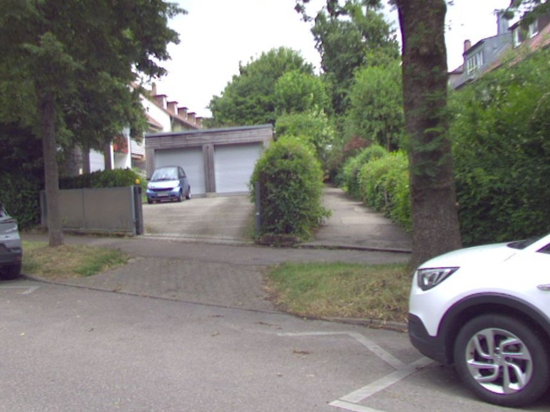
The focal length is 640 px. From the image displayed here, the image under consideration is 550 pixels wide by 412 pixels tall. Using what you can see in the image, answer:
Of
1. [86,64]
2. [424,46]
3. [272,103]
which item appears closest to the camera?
[424,46]

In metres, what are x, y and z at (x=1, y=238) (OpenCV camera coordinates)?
(-4.73, 0.55, 10.66)

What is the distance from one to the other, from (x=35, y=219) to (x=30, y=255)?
26.3 feet

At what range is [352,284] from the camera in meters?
8.49

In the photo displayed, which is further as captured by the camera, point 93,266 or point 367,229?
point 367,229

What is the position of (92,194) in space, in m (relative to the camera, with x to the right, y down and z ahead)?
(-5.33, -0.31, 18.32)

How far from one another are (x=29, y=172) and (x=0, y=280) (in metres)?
8.83

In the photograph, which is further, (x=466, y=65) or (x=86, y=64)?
(x=466, y=65)

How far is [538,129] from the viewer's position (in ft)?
38.3

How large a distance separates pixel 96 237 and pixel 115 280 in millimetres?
7137

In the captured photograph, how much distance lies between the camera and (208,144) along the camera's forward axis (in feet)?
97.6

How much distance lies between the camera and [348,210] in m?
24.3

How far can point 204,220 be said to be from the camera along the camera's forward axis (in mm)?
20581

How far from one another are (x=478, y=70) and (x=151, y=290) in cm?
4286

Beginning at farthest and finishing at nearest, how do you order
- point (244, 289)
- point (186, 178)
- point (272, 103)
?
point (272, 103) → point (186, 178) → point (244, 289)

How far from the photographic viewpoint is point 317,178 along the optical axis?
15466 mm

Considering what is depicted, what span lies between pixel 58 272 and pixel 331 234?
22.7 feet

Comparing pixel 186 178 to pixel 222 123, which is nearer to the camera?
pixel 186 178

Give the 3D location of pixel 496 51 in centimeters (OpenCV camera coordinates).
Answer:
(1509, -1036, 4632)

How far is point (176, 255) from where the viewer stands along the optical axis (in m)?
13.9

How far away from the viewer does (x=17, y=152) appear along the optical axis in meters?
18.9

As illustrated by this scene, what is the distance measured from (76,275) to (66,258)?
1.19 meters

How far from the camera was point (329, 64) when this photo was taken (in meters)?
59.7
